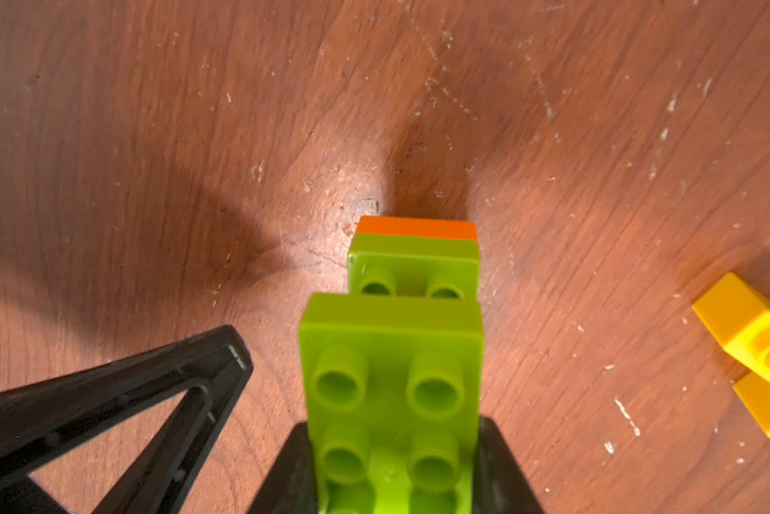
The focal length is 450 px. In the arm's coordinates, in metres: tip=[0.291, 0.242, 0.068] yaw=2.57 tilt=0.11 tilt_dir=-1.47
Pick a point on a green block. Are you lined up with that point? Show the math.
Green block: at (392, 354)
Where the gripper would land: (402, 448)
Gap right in the image ≈ -0.002 m
Gap up in the image ≈ 0.029 m
Image right, in the arm's axes = (cos(yaw), sin(yaw)) = (cos(2.57), sin(2.57)) = (-0.841, 0.541)
Image up, in the arm's axes = (-sin(yaw), cos(yaw)) = (-0.541, -0.841)
Move = gap right × image right + gap up × image up = -0.002 × (-0.841, 0.541) + 0.029 × (-0.541, -0.841) = (-0.014, -0.025) m
Target = tip + move = (0.291, 0.242) + (-0.014, -0.025) = (0.277, 0.217) m
Length of the move = √((-0.014)² + (-0.025)²) = 0.029 m
Lined up (within 0.02 m)? 0.029 ≥ 0.02, so no
